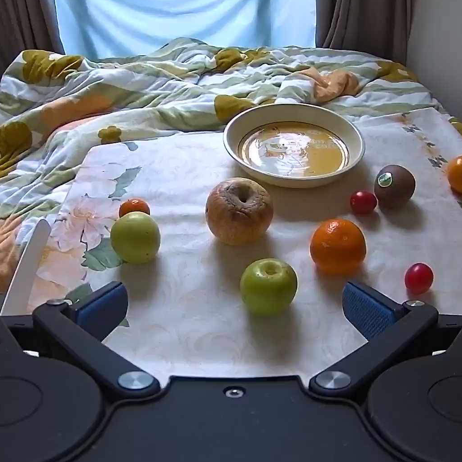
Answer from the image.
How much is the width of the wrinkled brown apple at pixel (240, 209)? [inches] 2.7 in
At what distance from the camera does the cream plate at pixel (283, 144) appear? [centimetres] 48.1 cm
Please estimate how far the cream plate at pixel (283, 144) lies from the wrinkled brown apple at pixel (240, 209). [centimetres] 19.7 cm
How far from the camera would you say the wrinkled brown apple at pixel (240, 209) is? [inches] 12.6 in
